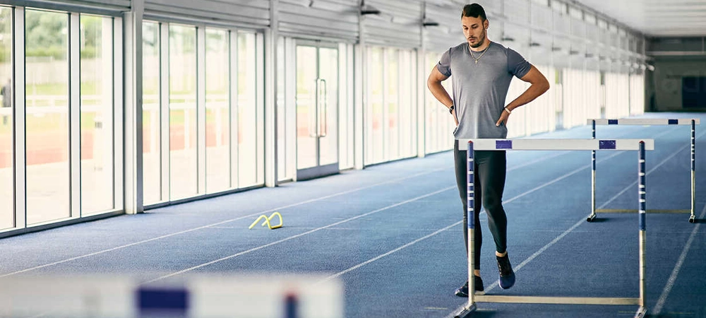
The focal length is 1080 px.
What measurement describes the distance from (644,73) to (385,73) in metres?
50.6

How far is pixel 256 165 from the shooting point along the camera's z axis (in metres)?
16.4

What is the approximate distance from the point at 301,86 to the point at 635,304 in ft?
38.8

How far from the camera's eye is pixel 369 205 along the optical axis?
531 inches

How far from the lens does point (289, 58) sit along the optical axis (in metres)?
17.5

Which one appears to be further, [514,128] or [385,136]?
[514,128]

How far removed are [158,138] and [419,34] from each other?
1112 cm

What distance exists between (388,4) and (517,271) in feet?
45.6

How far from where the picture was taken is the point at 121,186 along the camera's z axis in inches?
501

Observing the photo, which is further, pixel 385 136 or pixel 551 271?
pixel 385 136

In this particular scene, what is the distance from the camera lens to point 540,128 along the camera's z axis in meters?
38.1

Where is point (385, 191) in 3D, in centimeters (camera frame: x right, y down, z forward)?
(47, 47, 1546)

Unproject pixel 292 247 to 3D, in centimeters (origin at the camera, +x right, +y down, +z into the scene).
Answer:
(-55, 80, 977)

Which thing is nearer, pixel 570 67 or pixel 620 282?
pixel 620 282

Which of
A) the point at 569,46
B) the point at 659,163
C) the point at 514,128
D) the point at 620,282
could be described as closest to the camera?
the point at 620,282

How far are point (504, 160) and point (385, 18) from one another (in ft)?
47.9

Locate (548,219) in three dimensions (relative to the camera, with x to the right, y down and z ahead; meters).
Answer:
(2.14, 0.66, 11.83)

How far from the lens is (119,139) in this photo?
12680 mm

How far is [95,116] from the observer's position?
12.5 m

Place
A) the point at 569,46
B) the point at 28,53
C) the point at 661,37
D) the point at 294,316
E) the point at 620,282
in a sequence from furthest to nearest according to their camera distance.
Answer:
1. the point at 661,37
2. the point at 569,46
3. the point at 28,53
4. the point at 620,282
5. the point at 294,316

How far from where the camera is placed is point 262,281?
25.8 ft

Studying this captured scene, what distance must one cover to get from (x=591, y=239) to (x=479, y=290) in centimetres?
329

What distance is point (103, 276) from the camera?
324 inches
